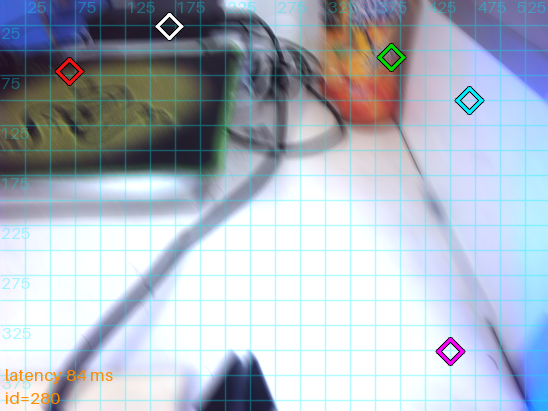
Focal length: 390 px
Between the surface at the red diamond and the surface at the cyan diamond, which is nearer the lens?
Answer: The surface at the cyan diamond is the nearer one.
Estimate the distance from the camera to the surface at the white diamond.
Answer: Its depth is about 47.3 cm.
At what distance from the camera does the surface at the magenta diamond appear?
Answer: Looks like 22.8 cm.
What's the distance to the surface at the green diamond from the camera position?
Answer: Looks like 38.8 cm.
